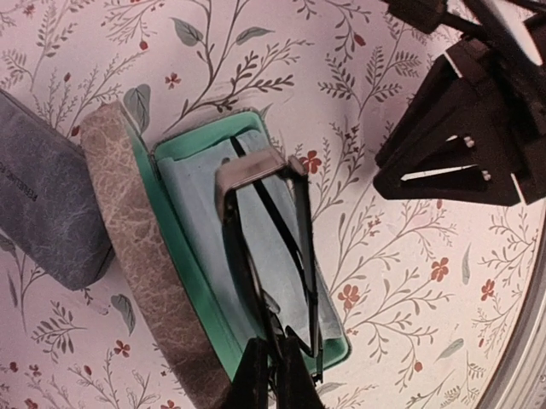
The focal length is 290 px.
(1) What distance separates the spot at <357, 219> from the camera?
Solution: 7.0 in
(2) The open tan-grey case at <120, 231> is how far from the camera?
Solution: 3.3 in
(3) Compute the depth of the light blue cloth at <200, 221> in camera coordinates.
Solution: 5.8 in
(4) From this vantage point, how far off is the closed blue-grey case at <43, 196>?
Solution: 4.9 in
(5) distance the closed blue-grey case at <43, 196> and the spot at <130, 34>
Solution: 4.9 in
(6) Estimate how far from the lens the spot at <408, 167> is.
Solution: 5.3 in
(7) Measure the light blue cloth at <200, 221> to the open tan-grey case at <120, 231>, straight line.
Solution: 2.6 in
